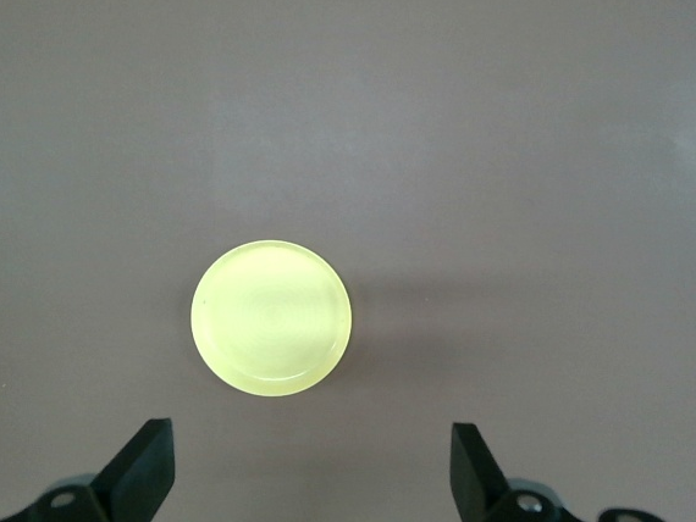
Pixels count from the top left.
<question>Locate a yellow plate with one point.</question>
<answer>272,317</answer>
